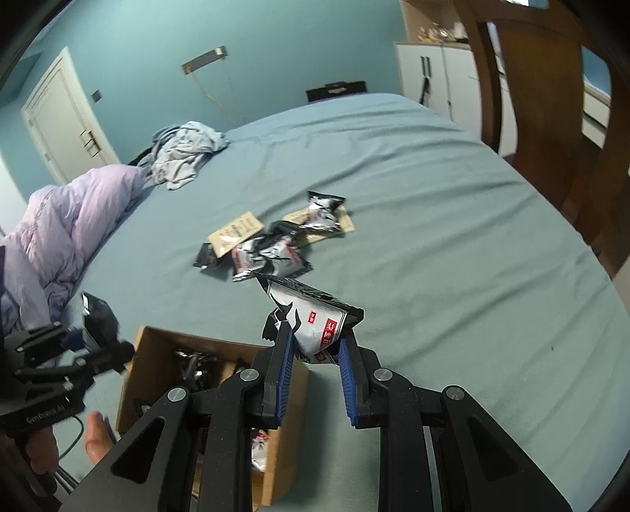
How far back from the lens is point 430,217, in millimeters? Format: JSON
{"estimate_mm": 307}

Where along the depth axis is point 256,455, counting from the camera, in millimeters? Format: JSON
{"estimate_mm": 162}

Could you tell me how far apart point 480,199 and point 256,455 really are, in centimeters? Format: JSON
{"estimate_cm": 43.8}

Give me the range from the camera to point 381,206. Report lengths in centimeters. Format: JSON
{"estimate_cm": 34.1}

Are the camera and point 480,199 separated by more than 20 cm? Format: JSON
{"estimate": true}

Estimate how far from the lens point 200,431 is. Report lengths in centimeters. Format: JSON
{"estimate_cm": 6.2}

